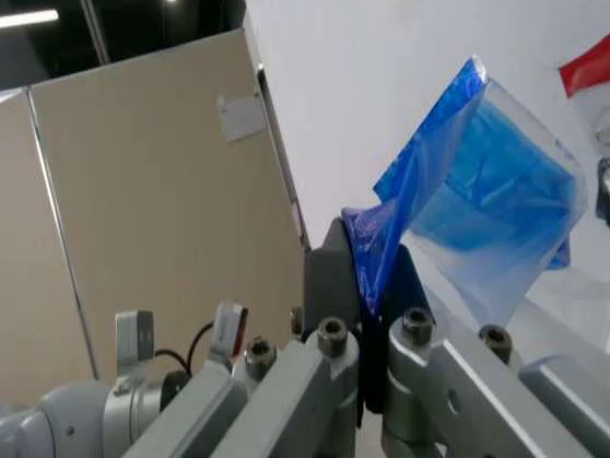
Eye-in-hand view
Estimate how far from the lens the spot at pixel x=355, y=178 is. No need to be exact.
75 cm.
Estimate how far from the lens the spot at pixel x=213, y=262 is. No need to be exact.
202 cm.
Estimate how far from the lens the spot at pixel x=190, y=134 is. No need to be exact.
207 cm.
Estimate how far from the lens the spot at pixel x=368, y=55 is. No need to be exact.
63 cm.
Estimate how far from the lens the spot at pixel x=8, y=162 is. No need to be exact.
181 cm.
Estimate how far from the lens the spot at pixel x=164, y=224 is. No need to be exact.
197 cm.
